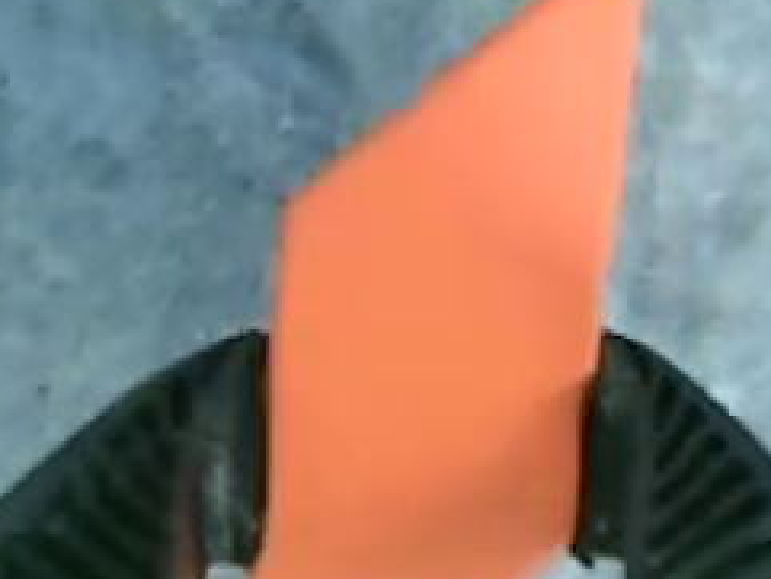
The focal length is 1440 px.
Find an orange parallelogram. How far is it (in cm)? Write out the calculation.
Pixel: (446, 251)
Opposite edges: (274, 348), (586, 384)
Span in pixels = √((586 - 274)² + (384 - 348)²) = 314 px
True span ≈ 2.5 cm
Depth = focal length × true span / span in pixels = 1440 × 2.5 / 314 = 11.5 cm
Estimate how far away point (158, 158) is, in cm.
14.8
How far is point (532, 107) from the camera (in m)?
0.11
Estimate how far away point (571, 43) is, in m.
0.11
